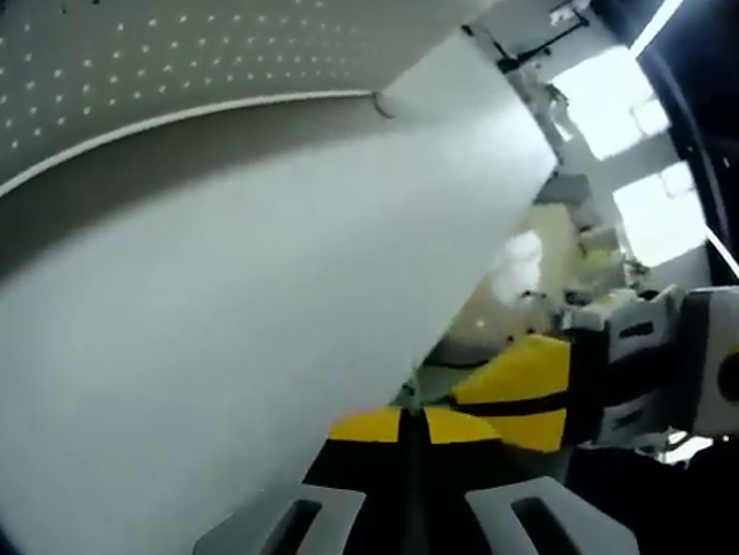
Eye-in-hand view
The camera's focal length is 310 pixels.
Prompt: What is the direct line distance between the surface at [373, 136] and the surface at [628, 53]? Tell me briefly.
Response: I'd say 559.1 centimetres.

Prompt: For this image, determine the depth of the surface at [628, 53]. Tell me briefly.
Response: Its depth is about 258.1 centimetres.

Prompt: Range to the surface at [535, 35]? Tell me briefly.
Response: Its depth is about 315.6 centimetres.

Prompt: Depth estimate for the surface at [326, 116], please. Tell me briefly.
Response: Around 39.3 centimetres.

Prompt: Is the surface at [373, 136] nearer to the camera than the surface at [266, 317], or the other way round? Tell me briefly.
Response: It's the surface at [266, 317].

Prompt: From the camera, how far is the surface at [282, 397]? Tell me briefly.
Response: It's roughly 25.4 centimetres from the lens.

Prompt: Estimate the distance between the camera and the surface at [609, 263]. Tell me briefly.
Response: Close to 350.5 centimetres.

